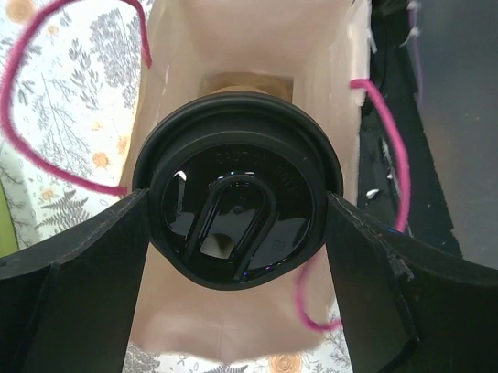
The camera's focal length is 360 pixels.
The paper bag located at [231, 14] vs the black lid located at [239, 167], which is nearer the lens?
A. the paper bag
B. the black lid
B
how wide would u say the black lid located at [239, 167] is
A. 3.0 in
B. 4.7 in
A
